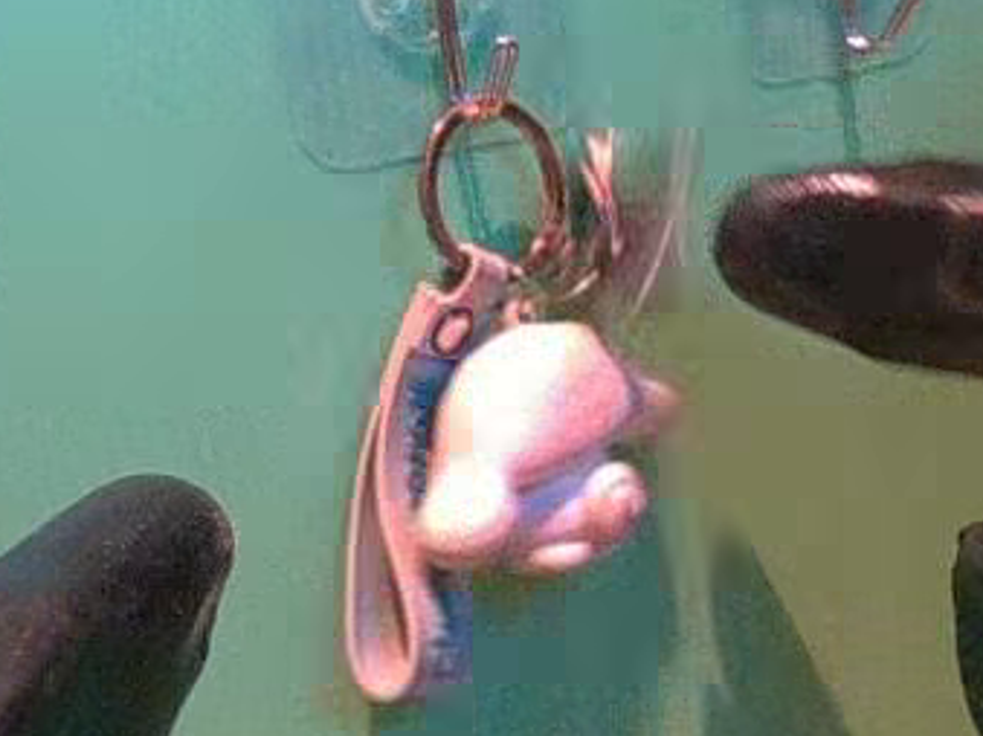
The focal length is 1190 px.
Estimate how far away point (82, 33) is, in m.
0.149
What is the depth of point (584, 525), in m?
0.177
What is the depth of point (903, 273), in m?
0.145
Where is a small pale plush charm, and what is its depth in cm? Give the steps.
Pixel: (534, 494)
Edges: (508, 566), (584, 325)
Size in pixels = sqrt((584 - 508)**2 + (566 - 325)**2) = 253 px
True size ~ 3.8 cm
Depth = focal length * true size / size in pixels = 1190 * 3.8 / 253 = 17.9 cm
